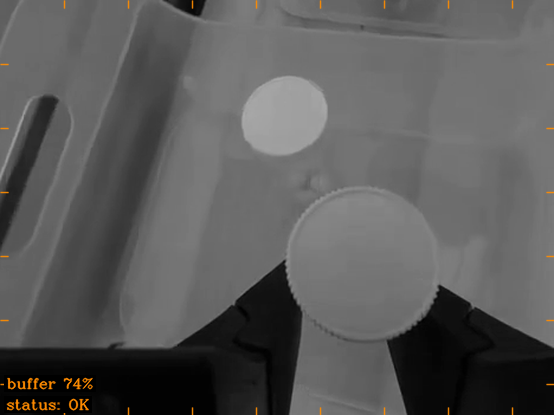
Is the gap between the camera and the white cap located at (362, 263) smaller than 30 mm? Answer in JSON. {"result": false}
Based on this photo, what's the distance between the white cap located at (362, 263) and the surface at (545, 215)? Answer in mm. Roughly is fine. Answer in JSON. {"result_mm": 126}
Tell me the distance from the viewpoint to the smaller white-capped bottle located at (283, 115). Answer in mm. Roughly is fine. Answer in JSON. {"result_mm": 112}
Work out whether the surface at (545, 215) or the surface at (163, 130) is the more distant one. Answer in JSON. {"result": "surface at (163, 130)"}
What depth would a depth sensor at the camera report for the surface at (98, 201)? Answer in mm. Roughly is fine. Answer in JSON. {"result_mm": 172}
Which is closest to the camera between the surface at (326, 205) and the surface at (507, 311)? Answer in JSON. {"result": "surface at (326, 205)"}
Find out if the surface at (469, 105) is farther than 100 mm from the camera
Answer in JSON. {"result": true}
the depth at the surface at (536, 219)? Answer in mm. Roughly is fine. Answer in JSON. {"result_mm": 147}
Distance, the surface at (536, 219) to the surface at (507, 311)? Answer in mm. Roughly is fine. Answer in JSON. {"result_mm": 40}
